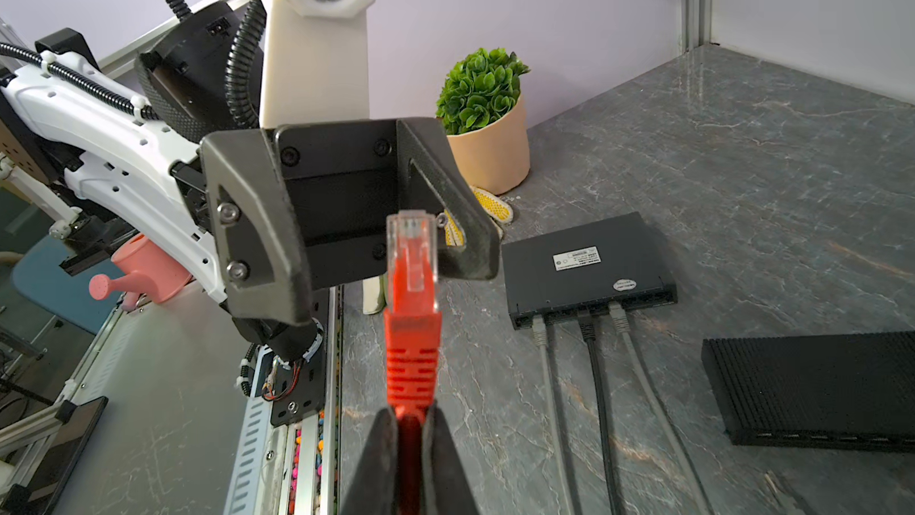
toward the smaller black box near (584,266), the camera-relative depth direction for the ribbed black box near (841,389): farther
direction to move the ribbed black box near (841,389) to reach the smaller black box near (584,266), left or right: left
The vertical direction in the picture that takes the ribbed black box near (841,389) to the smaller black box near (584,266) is up.
